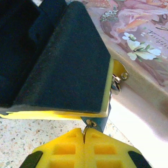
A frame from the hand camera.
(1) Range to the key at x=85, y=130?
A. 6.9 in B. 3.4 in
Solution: B
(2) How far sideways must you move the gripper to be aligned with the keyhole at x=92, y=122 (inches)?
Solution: right 0.2 in
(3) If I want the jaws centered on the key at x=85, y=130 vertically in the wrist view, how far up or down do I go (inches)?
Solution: up 0.3 in
